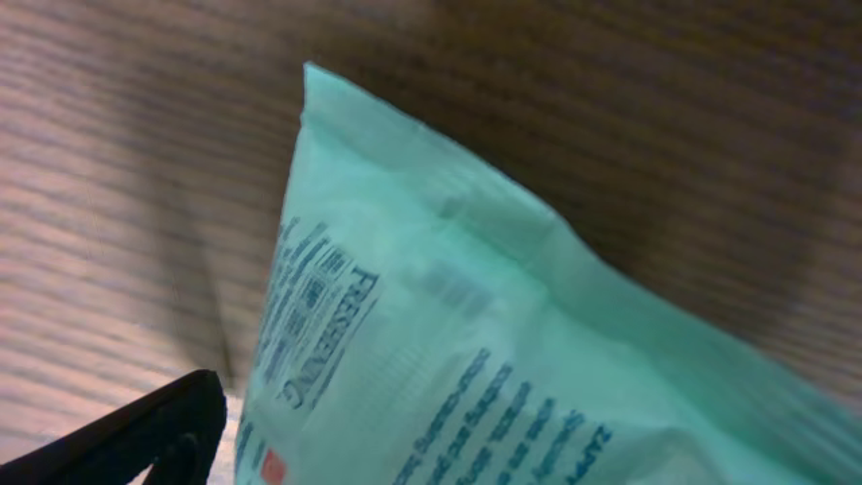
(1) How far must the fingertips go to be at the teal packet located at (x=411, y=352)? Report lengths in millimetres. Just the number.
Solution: 46
